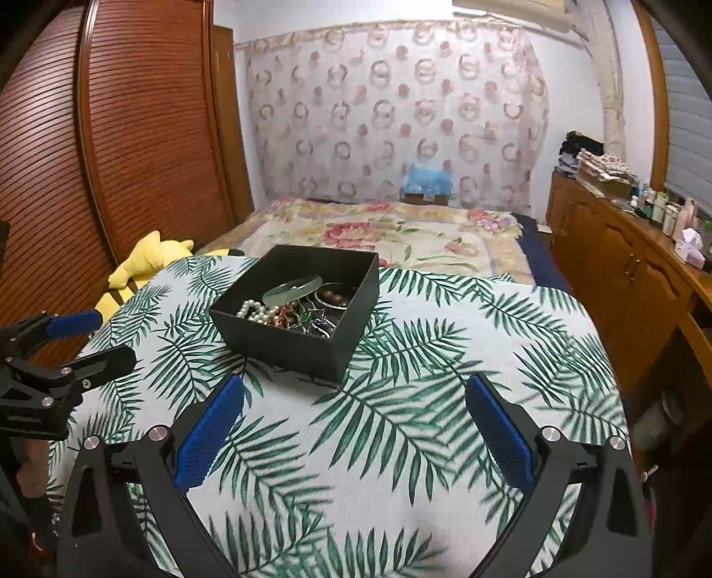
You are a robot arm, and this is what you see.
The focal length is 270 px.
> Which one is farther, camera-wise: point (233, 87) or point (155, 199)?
point (233, 87)
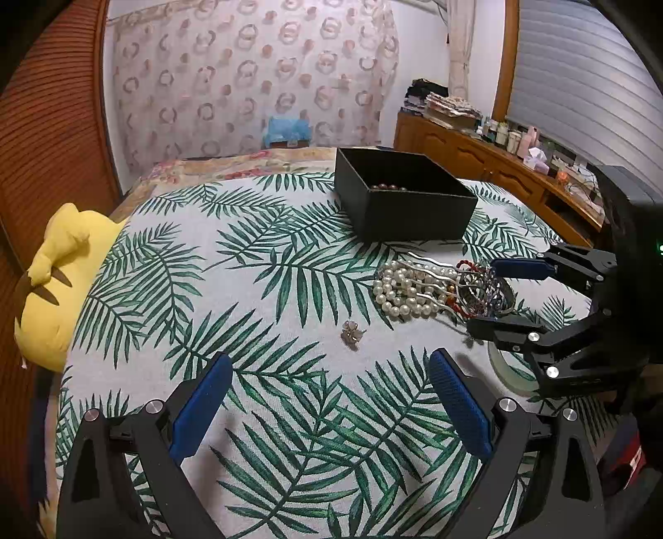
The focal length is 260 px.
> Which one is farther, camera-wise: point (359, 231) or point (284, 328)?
point (359, 231)
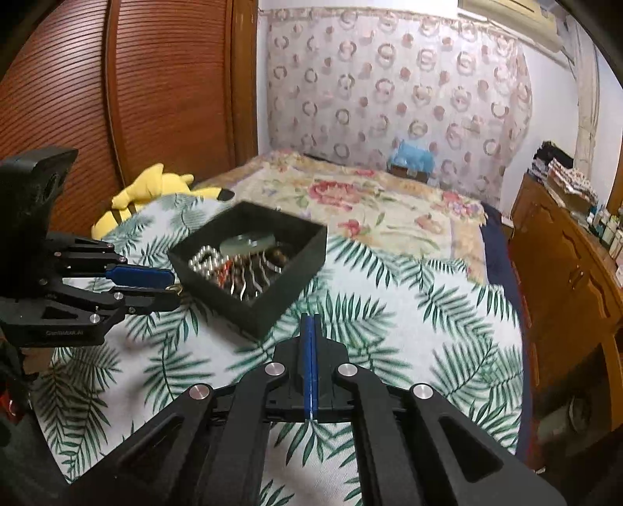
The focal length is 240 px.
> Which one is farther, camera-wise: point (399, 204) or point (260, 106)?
point (260, 106)
